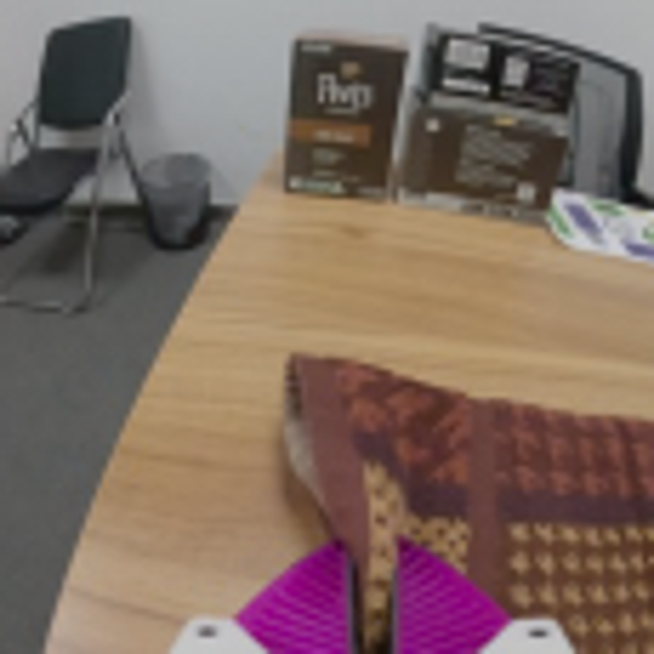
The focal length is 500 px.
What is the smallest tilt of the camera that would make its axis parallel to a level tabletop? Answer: 41°.
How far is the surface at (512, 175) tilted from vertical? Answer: 5°.
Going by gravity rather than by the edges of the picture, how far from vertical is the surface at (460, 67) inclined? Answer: 2°.
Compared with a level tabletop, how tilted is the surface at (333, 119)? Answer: 89°.
